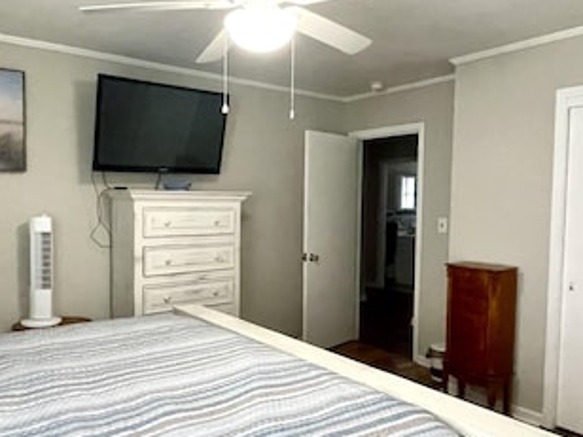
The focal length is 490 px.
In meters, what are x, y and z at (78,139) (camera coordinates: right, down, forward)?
(-1.43, -0.52, 3.23)

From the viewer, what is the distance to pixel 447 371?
3.17 metres

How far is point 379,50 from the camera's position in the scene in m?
3.23

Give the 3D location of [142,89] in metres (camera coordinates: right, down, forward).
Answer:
(-1.01, -0.86, 3.28)

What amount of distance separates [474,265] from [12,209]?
2.94 meters

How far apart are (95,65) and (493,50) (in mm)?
2582

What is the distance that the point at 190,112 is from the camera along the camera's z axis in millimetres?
3515

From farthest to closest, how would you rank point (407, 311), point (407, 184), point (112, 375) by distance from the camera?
point (407, 184), point (407, 311), point (112, 375)

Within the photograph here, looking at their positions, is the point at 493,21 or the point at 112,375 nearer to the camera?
the point at 112,375

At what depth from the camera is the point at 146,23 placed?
2.75 m

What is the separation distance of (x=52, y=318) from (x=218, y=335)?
4.79 feet

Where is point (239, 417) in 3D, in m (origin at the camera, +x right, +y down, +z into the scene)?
(-0.14, 0.54, 1.29)

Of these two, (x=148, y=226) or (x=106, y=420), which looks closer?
(x=106, y=420)

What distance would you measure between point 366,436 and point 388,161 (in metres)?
5.77

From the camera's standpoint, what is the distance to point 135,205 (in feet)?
10.0

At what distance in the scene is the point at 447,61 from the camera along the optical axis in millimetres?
3472

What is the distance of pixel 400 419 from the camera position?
132cm

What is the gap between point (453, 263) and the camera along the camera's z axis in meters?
3.29

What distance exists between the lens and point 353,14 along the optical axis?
2.61 m

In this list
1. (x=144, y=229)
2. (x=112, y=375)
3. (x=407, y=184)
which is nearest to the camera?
(x=112, y=375)

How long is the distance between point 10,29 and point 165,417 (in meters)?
2.60

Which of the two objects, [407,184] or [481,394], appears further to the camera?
[407,184]

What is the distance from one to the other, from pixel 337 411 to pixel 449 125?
2995mm
